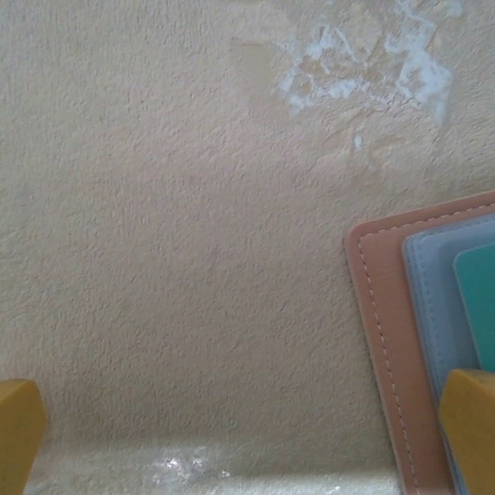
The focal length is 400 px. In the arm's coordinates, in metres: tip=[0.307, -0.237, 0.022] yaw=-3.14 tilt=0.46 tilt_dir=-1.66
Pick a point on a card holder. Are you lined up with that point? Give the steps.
Card holder: pixel (374, 244)
Where the gripper would land: (236, 383)
Gap right in the picture ≈ 0.034 m
Gap up in the picture ≈ 0.034 m
Picture right, in the arm's axes = (cos(yaw), sin(yaw)) = (cos(-3.14), sin(-3.14)) = (-1.000, -0.002)
Picture up, in the arm's axes = (-sin(yaw), cos(yaw)) = (0.002, -1.000)
Move = gap right · picture right + gap up · picture up = 0.034 · (-1.000, -0.002) + 0.034 · (0.002, -1.000) = (-0.034, -0.034) m
Target = tip + move = (0.307, -0.237) + (-0.034, -0.034) = (0.273, -0.271) m
Length of the move = √((-0.034)² + (-0.034)²) = 0.048 m
Lined up (within 0.02 m)? 0.048 ≥ 0.02, so no
